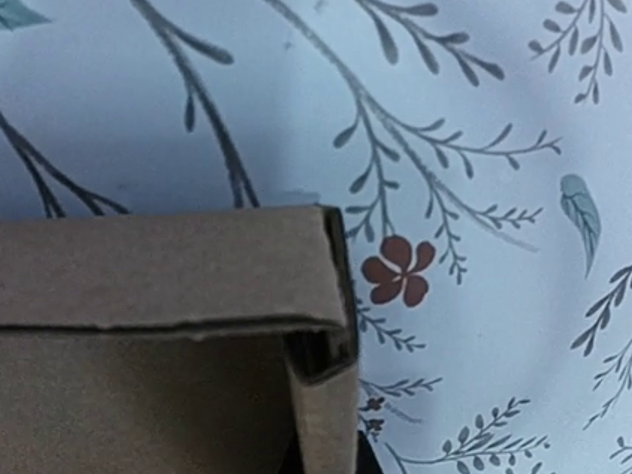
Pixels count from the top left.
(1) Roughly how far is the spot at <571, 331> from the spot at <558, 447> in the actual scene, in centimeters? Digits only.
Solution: 4.4
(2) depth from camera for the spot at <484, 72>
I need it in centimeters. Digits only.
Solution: 7.5
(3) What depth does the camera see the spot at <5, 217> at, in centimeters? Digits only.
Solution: 7.2
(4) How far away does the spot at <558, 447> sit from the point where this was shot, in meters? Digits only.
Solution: 0.124
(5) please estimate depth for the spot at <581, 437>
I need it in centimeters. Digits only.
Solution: 12.5
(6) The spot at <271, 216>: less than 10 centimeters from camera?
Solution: Yep
